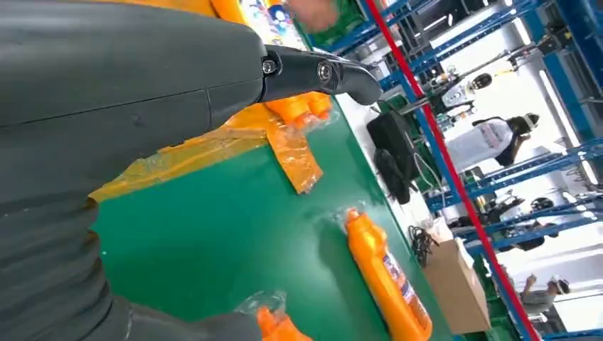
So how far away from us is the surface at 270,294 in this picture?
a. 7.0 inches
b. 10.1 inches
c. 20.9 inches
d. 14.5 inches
d

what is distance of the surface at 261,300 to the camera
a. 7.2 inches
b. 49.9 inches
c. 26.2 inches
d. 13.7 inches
d

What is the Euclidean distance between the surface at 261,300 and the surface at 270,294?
0.9 inches.

